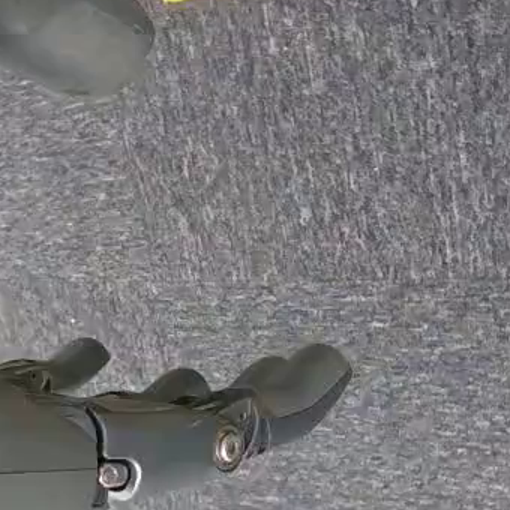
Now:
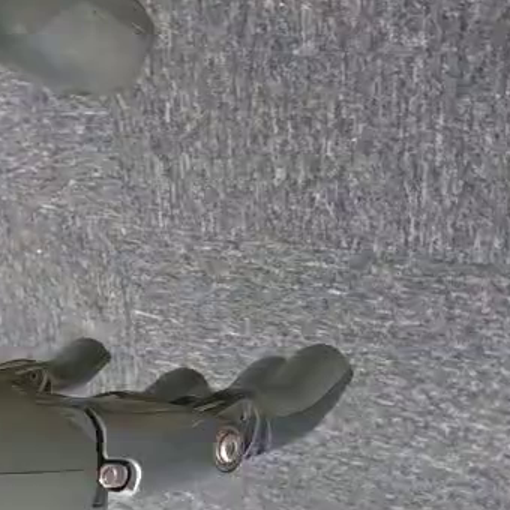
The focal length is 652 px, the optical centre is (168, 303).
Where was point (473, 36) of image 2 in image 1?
[482, 51]
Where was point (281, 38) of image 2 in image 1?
[289, 80]
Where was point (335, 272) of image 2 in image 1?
[374, 304]
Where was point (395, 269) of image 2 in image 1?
[436, 293]
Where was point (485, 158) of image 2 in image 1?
out of view
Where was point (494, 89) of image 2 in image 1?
out of view
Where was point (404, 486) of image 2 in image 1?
out of view
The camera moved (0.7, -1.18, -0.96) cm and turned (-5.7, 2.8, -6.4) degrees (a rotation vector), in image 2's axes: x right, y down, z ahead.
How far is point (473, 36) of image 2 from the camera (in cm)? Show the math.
In image 1: (482, 51)
Lens distortion: small
Without the rotation = (482, 51) rotated by (5.7, -2.8, 6.4) degrees = (486, 17)
Parallax in y = 17 − 36 = -19 px
Pixels from centre = 17 − 303 = -286 px
Depth = (focal length × move down − pixels from centre × move ahead) ÷ parallax = (652 × (-1.18) − (-286) × (-0.96)) ÷ (-19) = (-769.36 − 274.56) ÷ (-19) = -1043.92 ÷ (-19) = 54.9 cm
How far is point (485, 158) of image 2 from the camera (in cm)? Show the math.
In image 1: out of view, so can't triangulate
Depth by eye ≈ 56.9 cm
